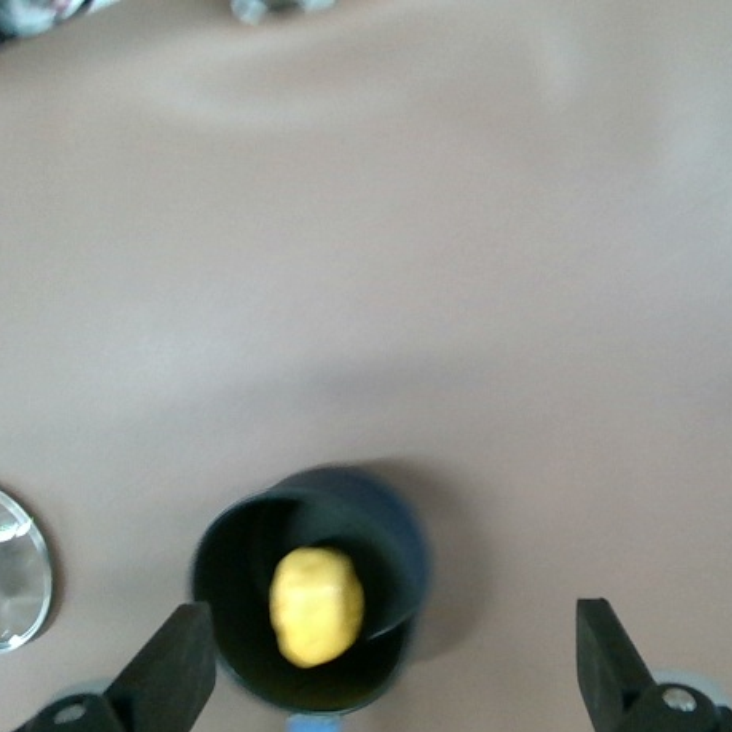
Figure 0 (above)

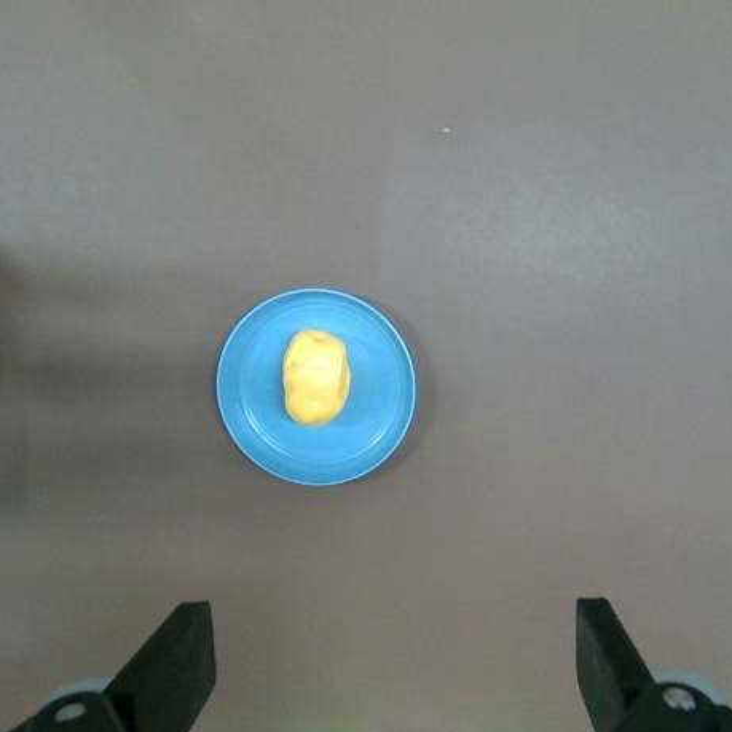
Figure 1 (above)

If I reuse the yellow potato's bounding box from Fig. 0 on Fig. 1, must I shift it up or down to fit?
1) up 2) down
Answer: 1)
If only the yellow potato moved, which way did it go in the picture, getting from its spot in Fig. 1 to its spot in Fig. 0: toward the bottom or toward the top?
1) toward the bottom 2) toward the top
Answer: 1)
